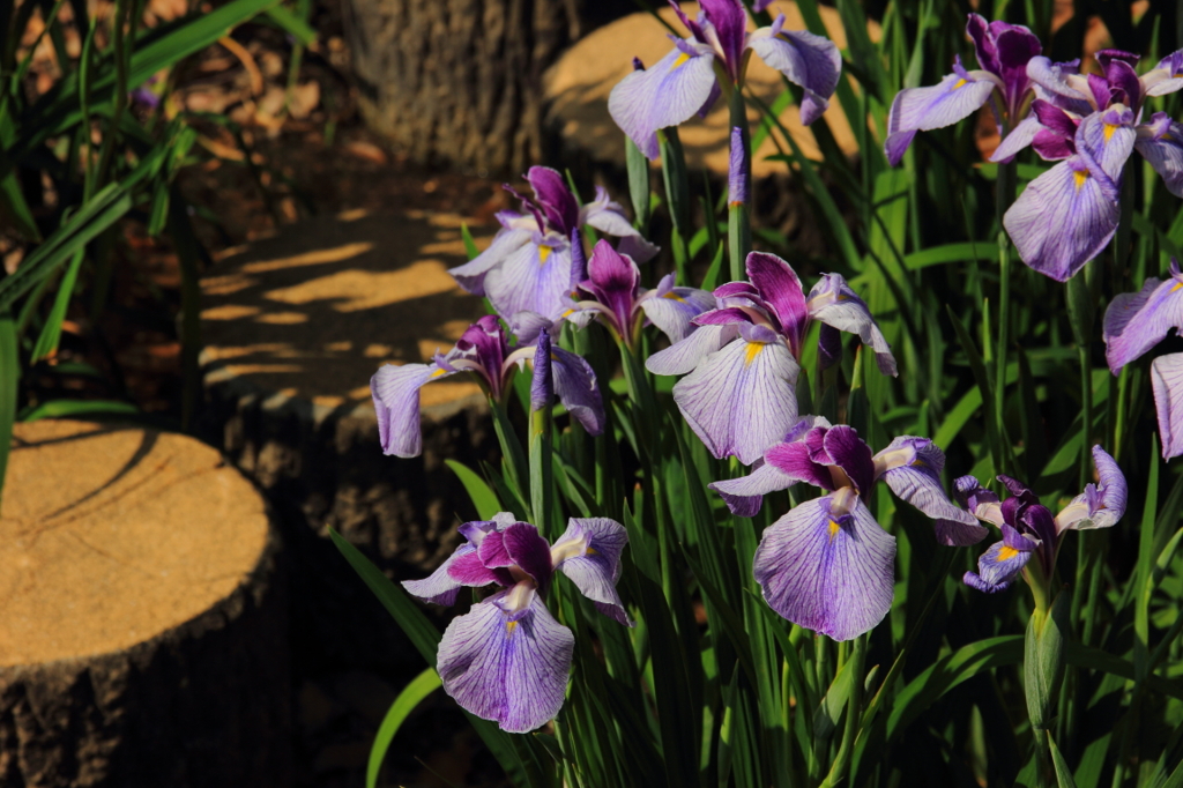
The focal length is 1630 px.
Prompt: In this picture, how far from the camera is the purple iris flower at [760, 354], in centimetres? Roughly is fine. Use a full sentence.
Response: The estimated depth of the purple iris flower at [760, 354] from the camera is 86 cm.

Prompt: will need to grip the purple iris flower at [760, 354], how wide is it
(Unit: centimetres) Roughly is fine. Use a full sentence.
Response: The purple iris flower at [760, 354] has a width of 11 cm.

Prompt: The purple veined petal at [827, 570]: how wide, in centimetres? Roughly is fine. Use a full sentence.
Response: To fit around the purple veined petal at [827, 570], the fingers should spread 7 cm.

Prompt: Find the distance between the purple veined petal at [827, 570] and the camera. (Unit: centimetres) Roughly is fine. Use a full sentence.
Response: The depth of the purple veined petal at [827, 570] is 81 cm.

